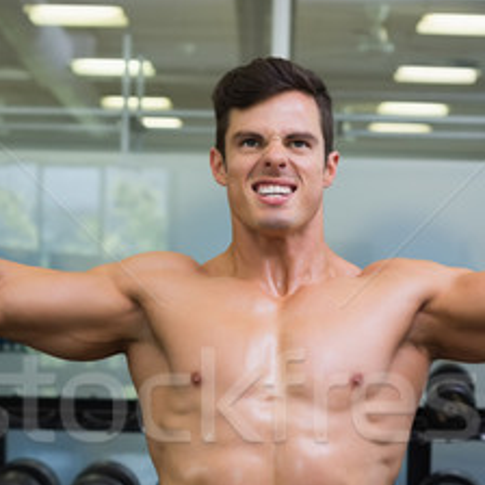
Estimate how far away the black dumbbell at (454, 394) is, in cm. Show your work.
Endpoints: (451, 363), (451, 433)
Physical size ≈ 20.2 cm
Size in the image = 433 - 363 = 70 px
Focal length ≈ 1170 px
Distance from the camera = focal length * physical size / size in the image = 1170 * 20.2 / 70 = 337.6 cm
